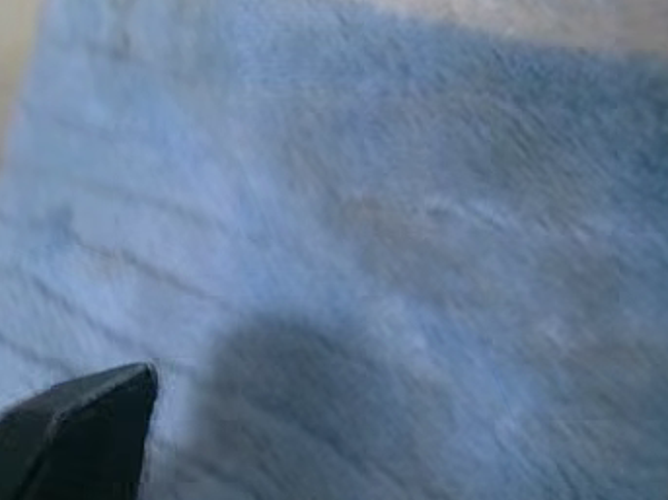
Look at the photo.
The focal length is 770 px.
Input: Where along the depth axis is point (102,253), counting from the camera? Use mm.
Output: Around 128 mm
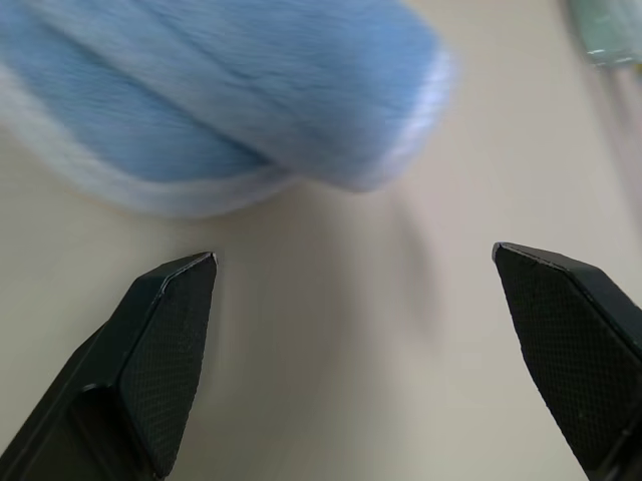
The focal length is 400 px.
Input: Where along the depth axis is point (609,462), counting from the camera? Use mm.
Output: Around 62 mm
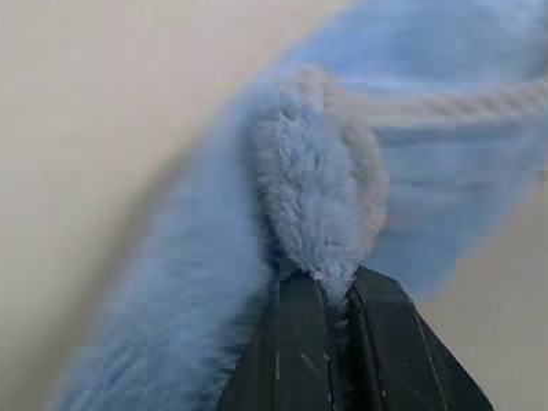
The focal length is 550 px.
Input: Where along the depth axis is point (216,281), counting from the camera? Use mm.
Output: Around 89 mm
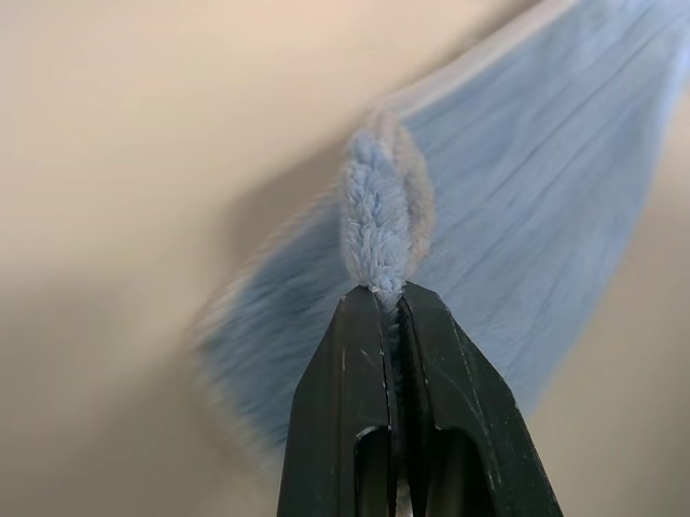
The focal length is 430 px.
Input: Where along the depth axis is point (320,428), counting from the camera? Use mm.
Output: Around 59 mm
